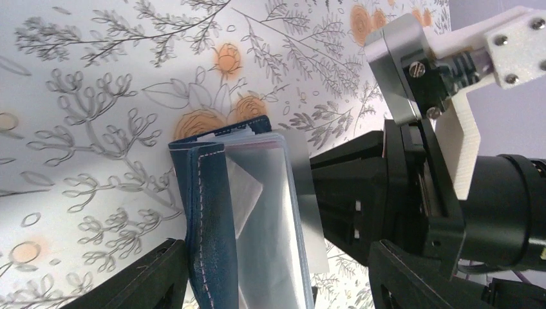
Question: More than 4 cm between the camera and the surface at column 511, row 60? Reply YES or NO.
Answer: YES

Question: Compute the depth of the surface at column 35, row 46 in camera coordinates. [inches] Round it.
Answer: ~5 in

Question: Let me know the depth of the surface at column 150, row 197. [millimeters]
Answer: ~151 mm

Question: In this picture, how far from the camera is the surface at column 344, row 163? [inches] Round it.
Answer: ~6 in

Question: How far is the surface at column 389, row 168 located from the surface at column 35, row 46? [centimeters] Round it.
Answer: ~17 cm

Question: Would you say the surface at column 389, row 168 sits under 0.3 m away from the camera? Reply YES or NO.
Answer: YES

